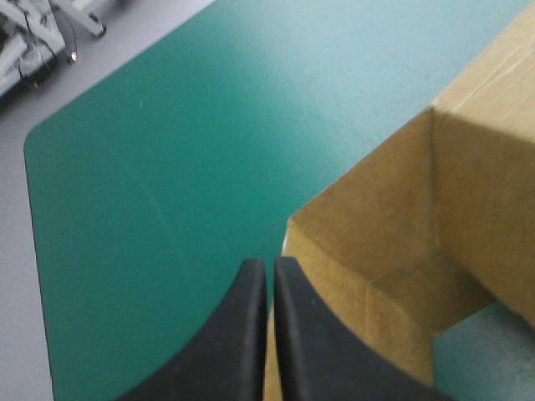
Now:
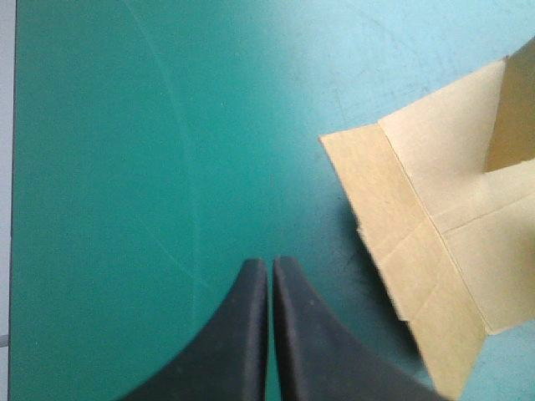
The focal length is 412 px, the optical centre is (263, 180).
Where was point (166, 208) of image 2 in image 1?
[178, 333]
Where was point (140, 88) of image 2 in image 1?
[136, 225]
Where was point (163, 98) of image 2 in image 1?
[156, 229]
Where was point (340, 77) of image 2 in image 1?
[301, 171]
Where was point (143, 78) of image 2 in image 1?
[137, 216]
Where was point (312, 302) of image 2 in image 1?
on the gripper
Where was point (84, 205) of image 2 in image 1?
[108, 347]
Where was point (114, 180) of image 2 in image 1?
[129, 317]
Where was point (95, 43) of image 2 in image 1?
[94, 195]
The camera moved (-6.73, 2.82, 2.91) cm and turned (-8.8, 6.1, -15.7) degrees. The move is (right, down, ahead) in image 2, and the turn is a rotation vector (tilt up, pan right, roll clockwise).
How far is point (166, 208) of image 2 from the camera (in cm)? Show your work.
Match in image 1: (178, 333)
Lens distortion: small
Without the rotation = (178, 333) rotated by (8.8, -6.1, 15.7) degrees = (106, 235)
Parallax in x = 106 - 166 = -60 px
Pixels from centre = 106 - 263 = -157 px
Depth = (focal length · move right - pixels from centre · move ahead) / parallax = (412 · (-6.73) - (-157) · 2.91) / (-60) = (-2772.76 - (-456.87)) / (-60) = -2315.89 / (-60) = 38.6 cm
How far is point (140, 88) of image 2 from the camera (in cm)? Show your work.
Match in image 1: (136, 225)
Lens distortion: small
Without the rotation = (136, 225) rotated by (8.8, -6.1, 15.7) degrees = (87, 119)
Parallax in x = 87 - 140 = -53 px
Pixels from centre = 87 - 263 = -176 px
Depth = (focal length · move right - pixels from centre · move ahead) / parallax = (412 · (-6.73) - (-176) · 2.91) / (-53) = (-2772.76 - (-512.16)) / (-53) = -2260.6 / (-53) = 42.7 cm
